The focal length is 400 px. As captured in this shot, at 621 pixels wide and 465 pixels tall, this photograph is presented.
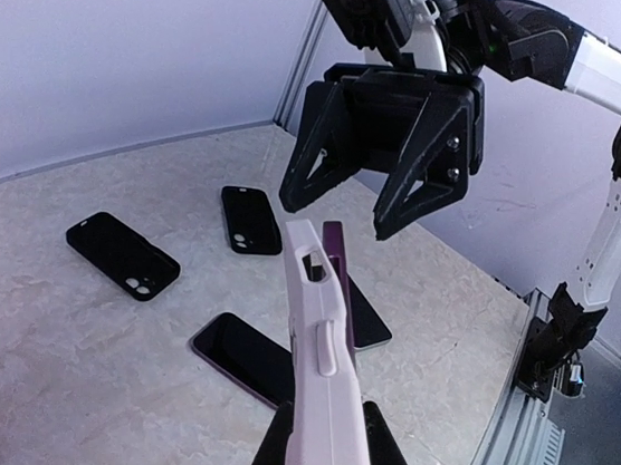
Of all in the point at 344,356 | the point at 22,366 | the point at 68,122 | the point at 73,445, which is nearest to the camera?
the point at 344,356

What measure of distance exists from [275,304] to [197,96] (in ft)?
1.561

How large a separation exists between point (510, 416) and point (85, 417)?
1.673 ft

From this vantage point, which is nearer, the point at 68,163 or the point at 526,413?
the point at 526,413

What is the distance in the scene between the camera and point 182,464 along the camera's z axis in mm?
297

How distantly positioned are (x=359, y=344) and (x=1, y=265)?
45.0cm

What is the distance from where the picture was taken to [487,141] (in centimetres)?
72.0

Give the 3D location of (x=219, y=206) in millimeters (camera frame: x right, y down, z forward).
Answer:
(-142, -40, 605)

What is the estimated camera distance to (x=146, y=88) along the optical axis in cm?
63.0

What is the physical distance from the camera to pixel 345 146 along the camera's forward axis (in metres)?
0.232

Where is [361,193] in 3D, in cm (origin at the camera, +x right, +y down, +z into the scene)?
(10.4, -8.0, 80.2)

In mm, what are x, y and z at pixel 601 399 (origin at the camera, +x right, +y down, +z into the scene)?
(511, 301, 521)

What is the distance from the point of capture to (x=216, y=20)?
0.650 metres

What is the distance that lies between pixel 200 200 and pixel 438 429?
1.542 feet

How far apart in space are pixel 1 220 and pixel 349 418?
54.7 cm

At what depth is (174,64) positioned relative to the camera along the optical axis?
0.645m

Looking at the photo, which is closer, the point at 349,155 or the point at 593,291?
the point at 349,155

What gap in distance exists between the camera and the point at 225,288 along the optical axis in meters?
0.481

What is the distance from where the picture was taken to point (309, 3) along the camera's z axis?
0.802 m

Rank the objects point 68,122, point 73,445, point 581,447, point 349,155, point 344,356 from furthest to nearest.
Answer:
point 68,122 → point 581,447 → point 73,445 → point 349,155 → point 344,356

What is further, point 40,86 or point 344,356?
point 40,86

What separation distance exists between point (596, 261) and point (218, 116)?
2.500 feet

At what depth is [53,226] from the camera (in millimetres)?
445
